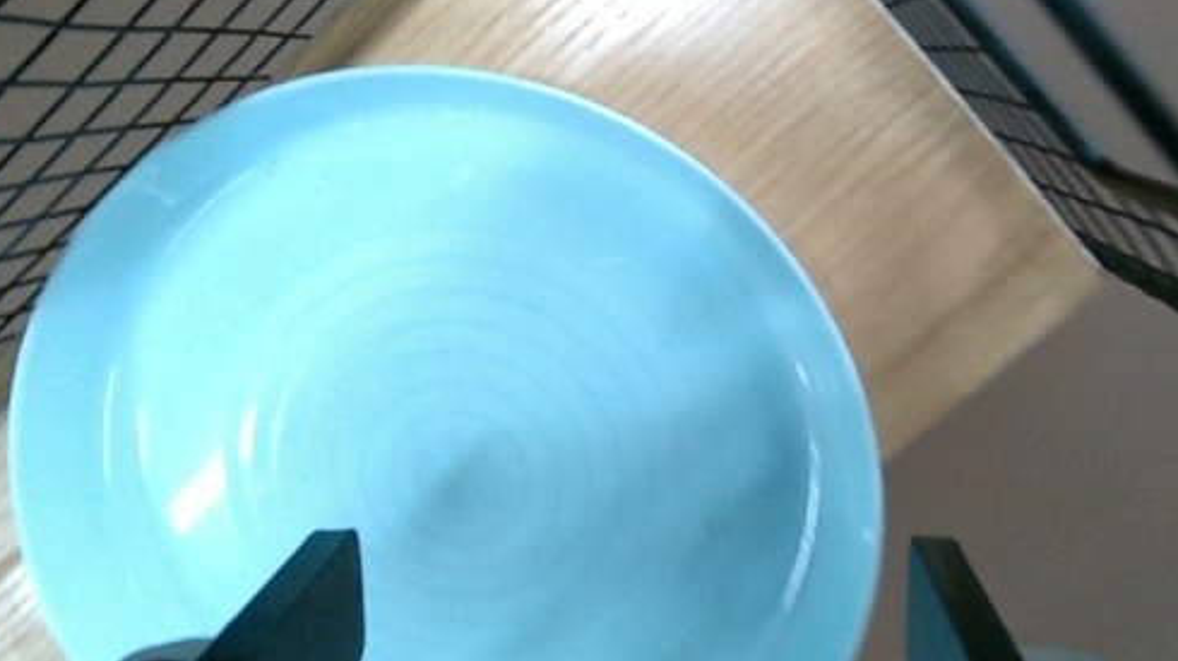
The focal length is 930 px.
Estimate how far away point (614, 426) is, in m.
0.20
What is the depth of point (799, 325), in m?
0.18
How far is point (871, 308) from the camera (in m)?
0.20
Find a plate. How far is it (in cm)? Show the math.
Position in the image: (450, 433)
Edges: (8, 431), (873, 431)
Span in the image = 873 - 8 = 865 px
True span: about 17.3 cm
Depth = focal length * true span / span in the image = 930 * 17.3 / 865 = 18.6 cm
